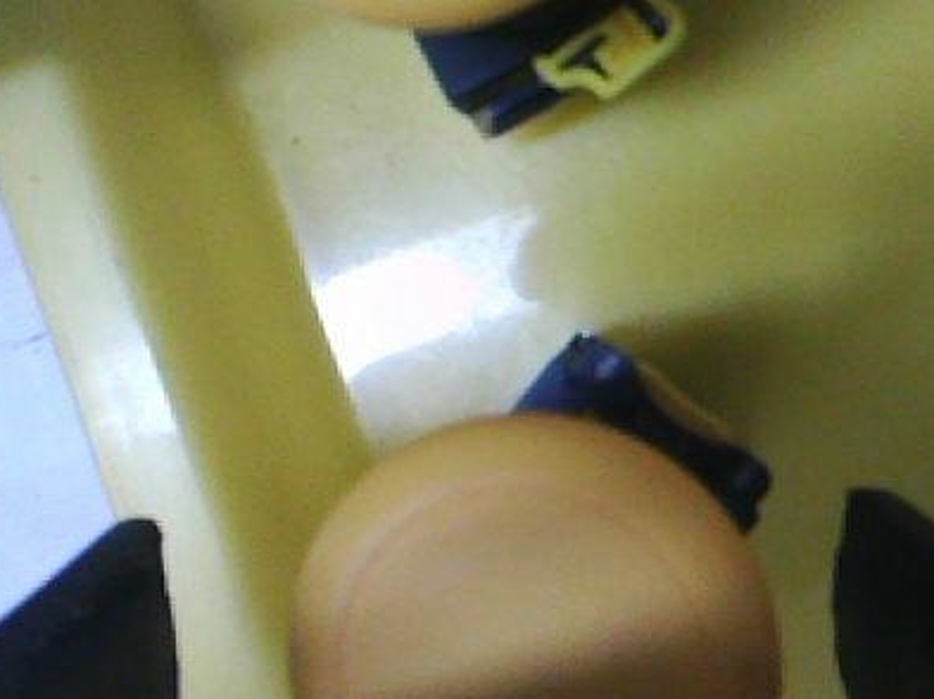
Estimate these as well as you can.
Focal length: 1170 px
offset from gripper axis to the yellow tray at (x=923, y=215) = 5.6 centimeters to the right and 2.2 centimeters up.
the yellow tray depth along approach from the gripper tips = 5.6 centimeters.
